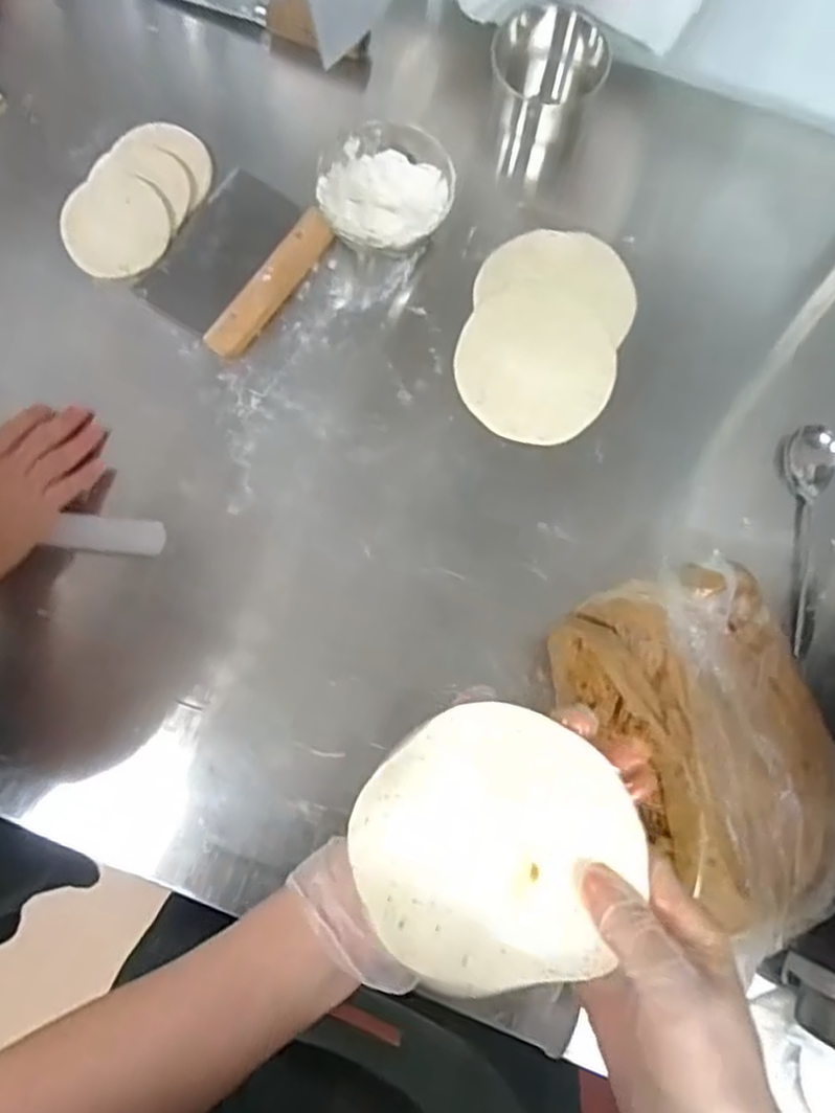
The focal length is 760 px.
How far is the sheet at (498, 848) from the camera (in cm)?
35.1
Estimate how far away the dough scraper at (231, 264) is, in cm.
64.8
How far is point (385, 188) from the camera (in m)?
0.60
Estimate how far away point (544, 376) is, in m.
0.63
